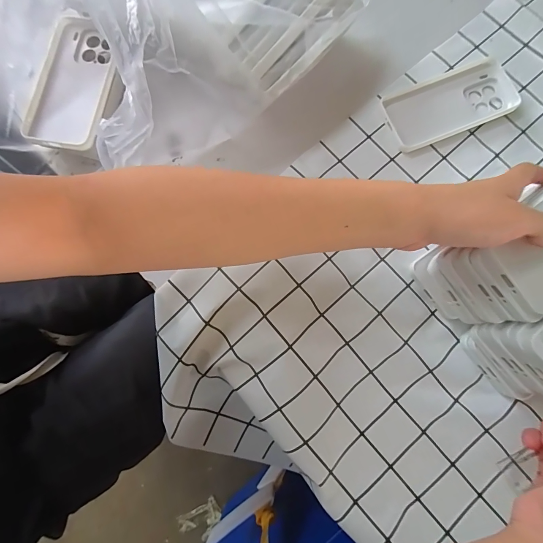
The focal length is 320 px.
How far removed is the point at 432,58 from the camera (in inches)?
15.82

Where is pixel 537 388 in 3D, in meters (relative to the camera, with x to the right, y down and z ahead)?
(0.232, 0.102, 0.281)

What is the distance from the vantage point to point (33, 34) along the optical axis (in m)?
0.358

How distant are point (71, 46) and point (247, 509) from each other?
30.31 inches

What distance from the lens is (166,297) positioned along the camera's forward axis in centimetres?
35.1

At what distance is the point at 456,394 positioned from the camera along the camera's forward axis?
0.331m

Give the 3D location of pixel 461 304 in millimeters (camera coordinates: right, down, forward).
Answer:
(181, 31, 306)

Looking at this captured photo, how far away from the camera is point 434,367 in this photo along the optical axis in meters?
0.331

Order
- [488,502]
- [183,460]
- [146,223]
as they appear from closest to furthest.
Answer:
[146,223] < [488,502] < [183,460]

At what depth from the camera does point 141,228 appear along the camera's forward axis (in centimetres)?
22.6

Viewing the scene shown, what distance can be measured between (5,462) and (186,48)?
445mm

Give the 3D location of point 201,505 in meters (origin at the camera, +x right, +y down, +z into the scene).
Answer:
(-0.200, 0.666, 0.919)

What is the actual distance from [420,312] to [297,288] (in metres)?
0.137

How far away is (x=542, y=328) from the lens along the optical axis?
255mm

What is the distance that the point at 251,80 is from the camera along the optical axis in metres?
0.326

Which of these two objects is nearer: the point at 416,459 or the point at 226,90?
the point at 416,459

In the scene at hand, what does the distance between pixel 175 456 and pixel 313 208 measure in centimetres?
98.5

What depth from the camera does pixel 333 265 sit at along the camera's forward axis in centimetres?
34.7

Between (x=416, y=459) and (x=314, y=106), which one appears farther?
(x=314, y=106)

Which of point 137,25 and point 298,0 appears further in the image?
point 298,0

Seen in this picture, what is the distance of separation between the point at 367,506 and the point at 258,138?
1.337 ft

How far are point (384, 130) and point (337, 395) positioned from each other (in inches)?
12.05

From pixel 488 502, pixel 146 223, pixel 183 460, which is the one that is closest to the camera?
pixel 146 223
